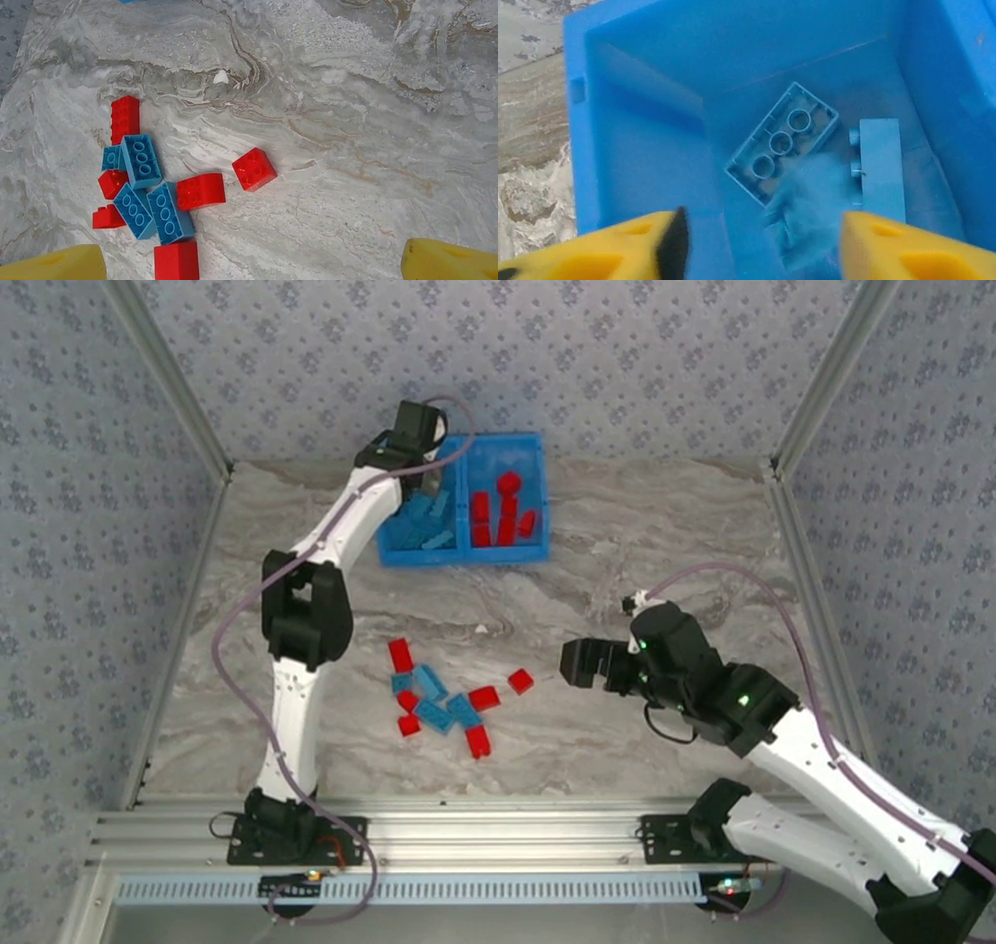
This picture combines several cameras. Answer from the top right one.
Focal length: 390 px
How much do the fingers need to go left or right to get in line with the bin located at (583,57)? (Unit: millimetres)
73 mm to the left, more or less.
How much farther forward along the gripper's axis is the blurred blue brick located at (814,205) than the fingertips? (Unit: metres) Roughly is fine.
0.08 m forward.
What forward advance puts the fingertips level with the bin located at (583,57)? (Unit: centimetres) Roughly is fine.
Approx. 8 cm.
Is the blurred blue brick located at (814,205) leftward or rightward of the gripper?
It's right for the blurred blue brick located at (814,205).
